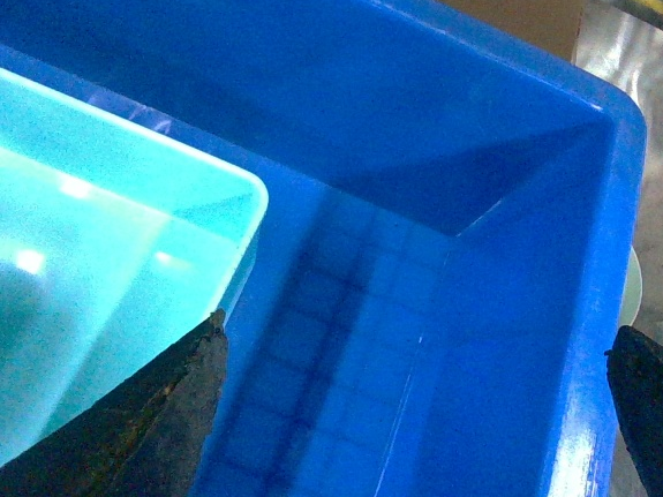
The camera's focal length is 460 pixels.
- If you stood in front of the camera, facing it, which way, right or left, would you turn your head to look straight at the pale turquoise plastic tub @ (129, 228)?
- right
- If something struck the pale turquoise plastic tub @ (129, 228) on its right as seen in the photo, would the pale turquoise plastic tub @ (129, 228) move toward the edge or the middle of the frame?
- the edge
